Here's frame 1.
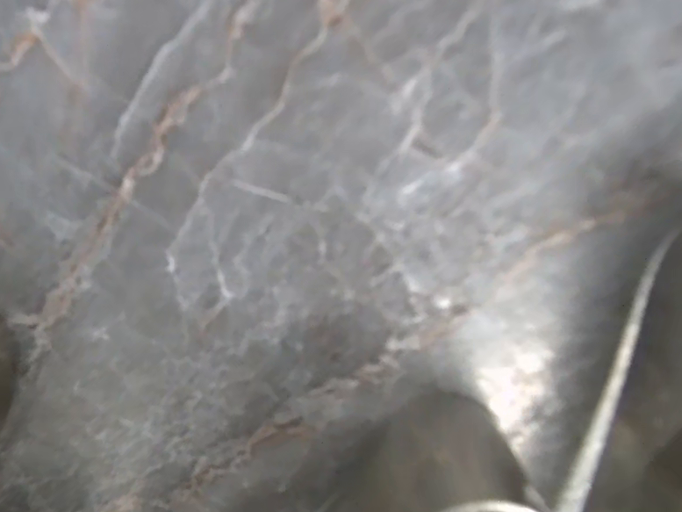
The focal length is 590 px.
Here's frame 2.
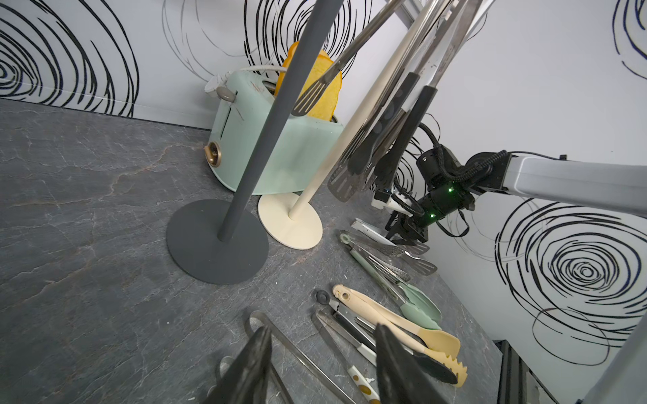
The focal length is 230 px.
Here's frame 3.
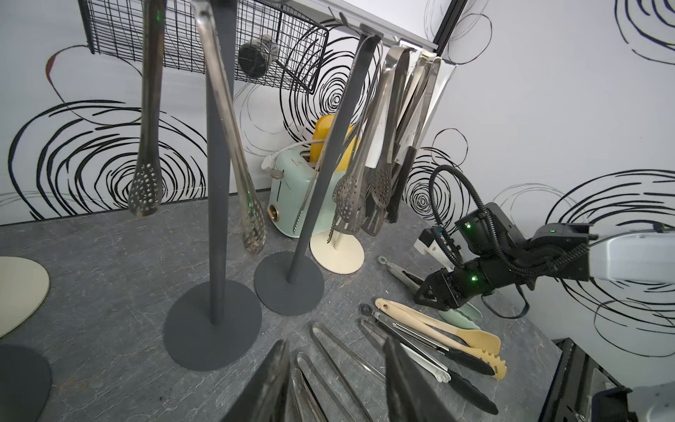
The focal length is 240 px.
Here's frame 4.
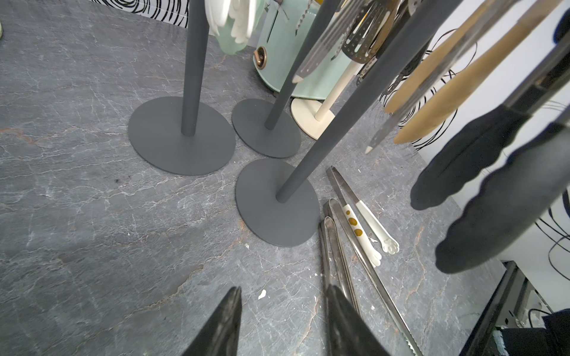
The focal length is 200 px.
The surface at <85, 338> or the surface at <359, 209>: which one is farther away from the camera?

surface at <359, 209>

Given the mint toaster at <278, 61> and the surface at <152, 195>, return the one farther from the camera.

mint toaster at <278, 61>

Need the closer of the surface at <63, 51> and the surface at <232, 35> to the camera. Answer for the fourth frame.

surface at <232, 35>

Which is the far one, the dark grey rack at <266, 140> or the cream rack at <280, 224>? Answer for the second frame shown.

cream rack

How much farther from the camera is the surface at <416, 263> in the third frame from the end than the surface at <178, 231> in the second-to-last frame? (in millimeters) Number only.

114

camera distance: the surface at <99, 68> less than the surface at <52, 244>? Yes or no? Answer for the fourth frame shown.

no

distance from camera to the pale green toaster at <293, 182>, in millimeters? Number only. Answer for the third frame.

471

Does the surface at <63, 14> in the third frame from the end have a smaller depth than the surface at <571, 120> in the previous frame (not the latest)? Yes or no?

yes

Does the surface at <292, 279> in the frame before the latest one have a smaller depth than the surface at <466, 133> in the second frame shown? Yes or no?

yes

